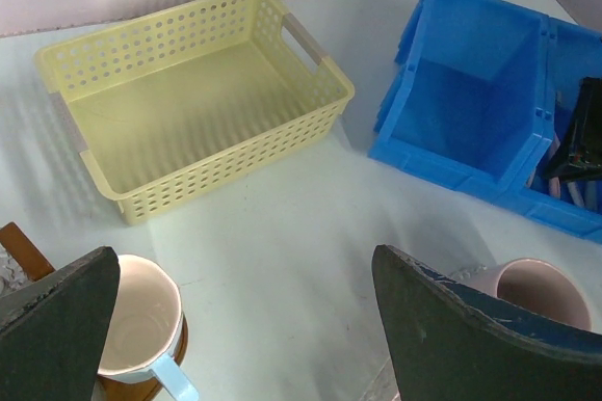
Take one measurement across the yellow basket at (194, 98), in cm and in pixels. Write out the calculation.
Real size ≈ 21.9 cm
Edge pixels: (165, 10), (240, 176)
Size in pixels = √((240 - 165)² + (176 - 10)²) = 182 px
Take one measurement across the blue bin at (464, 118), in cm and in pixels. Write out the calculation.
Real size ≈ 16.8 cm
Edge pixels: (401, 69), (551, 119)
Size in pixels = √((551 - 401)² + (119 - 69)²) = 158 px
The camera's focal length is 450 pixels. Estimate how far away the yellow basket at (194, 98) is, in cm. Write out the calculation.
Distance from the camera = focal length × real size / size in pixels = 450 × 21.9 / 182 = 54.1 cm
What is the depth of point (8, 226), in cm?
38.9
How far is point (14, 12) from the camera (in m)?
0.582
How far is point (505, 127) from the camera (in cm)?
52.3
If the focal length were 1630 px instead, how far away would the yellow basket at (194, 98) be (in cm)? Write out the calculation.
Distance from the camera = focal length × real size / size in pixels = 1630 × 21.9 / 182 = 196.1 cm
